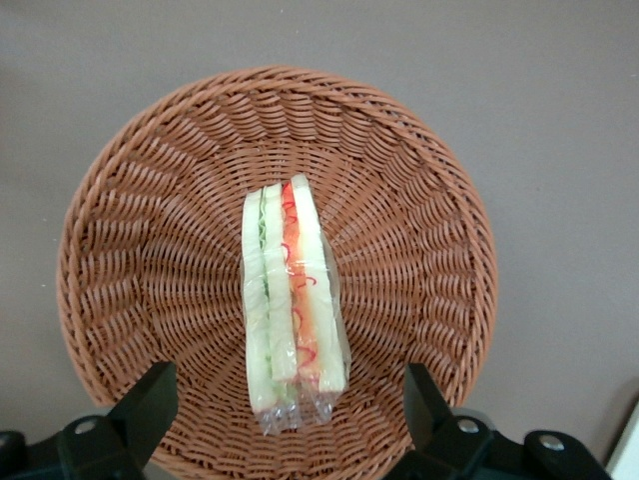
sandwich position in the image ... (288, 425)
pixel of the basket ... (140, 250)
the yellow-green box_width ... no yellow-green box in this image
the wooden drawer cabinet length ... not in frame
